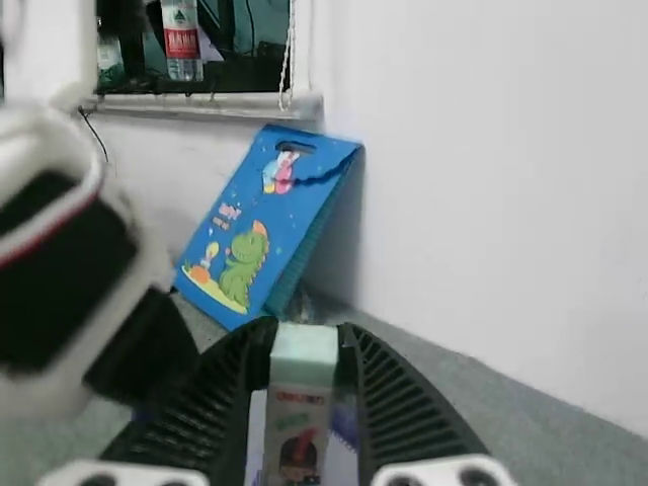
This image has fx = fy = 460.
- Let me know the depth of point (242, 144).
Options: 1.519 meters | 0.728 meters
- 0.728 meters
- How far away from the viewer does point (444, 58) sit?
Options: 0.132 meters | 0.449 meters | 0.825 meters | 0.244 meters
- 0.449 meters
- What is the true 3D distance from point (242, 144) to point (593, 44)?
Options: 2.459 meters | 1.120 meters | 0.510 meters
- 0.510 meters
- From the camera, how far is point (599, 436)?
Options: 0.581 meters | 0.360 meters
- 0.360 meters
